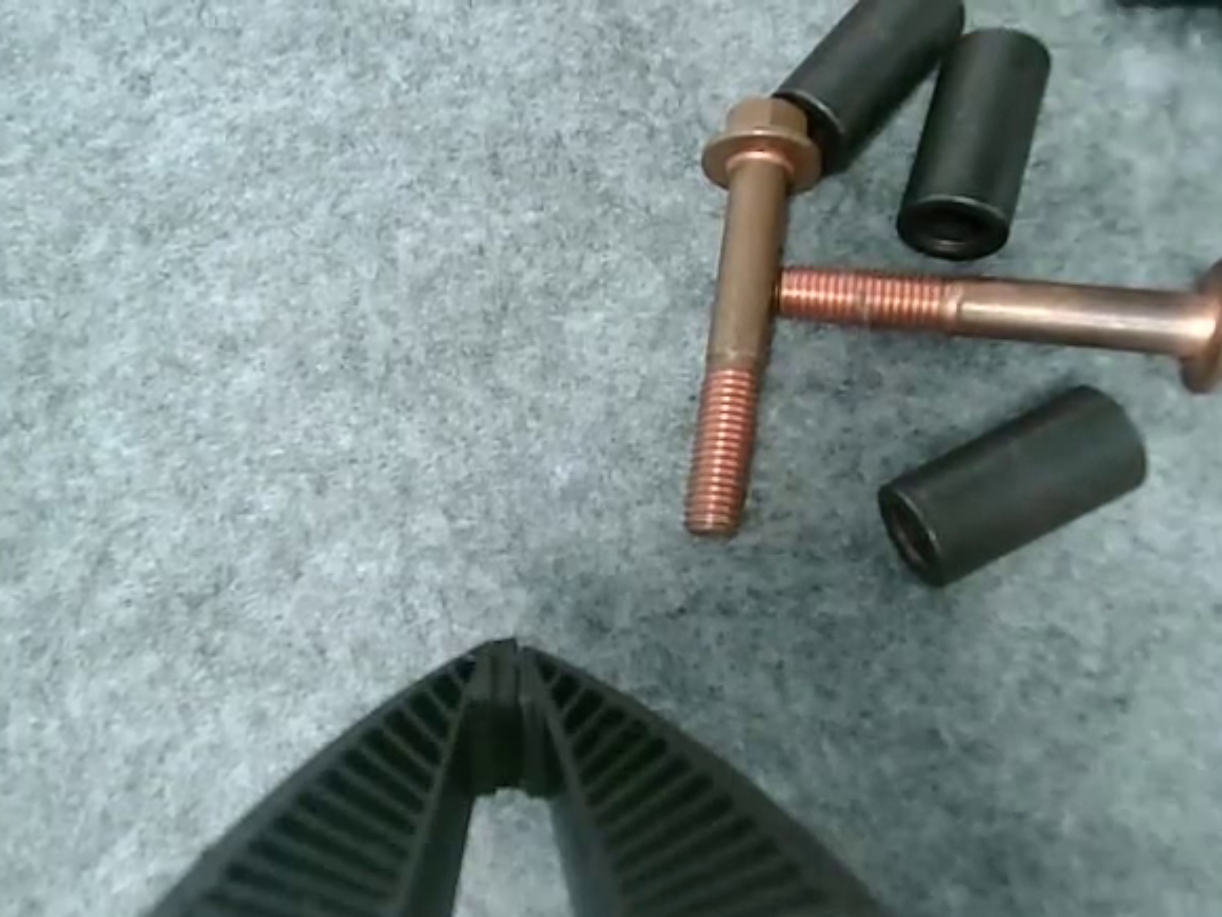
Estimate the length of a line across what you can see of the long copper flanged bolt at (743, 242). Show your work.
True span: about 6.6 cm
Edges: (689, 480), (776, 100)
Span in pixels = sqrt((776 - 689)^2 + (480 - 100)^2) = 390 px
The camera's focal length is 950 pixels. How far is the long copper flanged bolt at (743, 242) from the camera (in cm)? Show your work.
Depth = focal length * true span / span in pixels = 950 * 6.6 / 390 = 16.1 cm
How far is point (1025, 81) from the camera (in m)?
0.156
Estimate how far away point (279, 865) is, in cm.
8.8
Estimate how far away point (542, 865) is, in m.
0.150
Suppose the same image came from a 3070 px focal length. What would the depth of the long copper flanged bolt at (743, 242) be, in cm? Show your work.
Depth = focal length * true span / span in pixels = 3070 * 6.6 / 390 = 52.0 cm
